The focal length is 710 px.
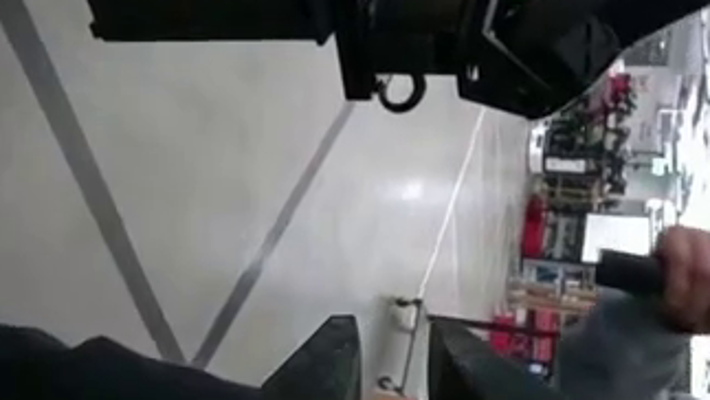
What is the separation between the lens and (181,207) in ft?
6.105

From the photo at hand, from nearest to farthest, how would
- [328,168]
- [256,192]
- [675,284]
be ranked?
[675,284]
[256,192]
[328,168]

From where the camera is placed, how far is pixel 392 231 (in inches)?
139.58

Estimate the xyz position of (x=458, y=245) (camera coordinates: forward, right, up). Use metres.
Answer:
(4.771, 0.686, -0.305)

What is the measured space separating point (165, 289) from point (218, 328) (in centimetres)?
32.0

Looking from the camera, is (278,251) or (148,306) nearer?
(148,306)

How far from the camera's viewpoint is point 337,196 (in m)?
2.886

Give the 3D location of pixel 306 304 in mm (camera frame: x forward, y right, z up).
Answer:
(2676, -184, -396)

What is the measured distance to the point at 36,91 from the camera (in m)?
1.351

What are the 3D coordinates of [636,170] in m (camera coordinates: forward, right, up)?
(5.713, 2.231, 0.230)

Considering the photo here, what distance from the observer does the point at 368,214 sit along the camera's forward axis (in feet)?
10.598

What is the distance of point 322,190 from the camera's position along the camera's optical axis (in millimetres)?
2738

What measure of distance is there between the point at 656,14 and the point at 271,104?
193.5 cm

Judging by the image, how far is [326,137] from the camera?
107.66 inches

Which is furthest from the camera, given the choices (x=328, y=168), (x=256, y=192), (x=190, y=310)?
(x=328, y=168)

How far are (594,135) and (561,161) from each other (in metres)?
0.336

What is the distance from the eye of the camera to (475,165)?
5.057 meters

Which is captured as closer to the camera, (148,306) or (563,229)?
(148,306)

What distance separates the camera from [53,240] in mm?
1420

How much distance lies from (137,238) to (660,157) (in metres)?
4.903

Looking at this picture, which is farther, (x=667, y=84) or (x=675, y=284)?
(x=667, y=84)

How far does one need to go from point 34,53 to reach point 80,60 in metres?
0.130

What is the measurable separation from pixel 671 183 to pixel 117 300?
4936 millimetres
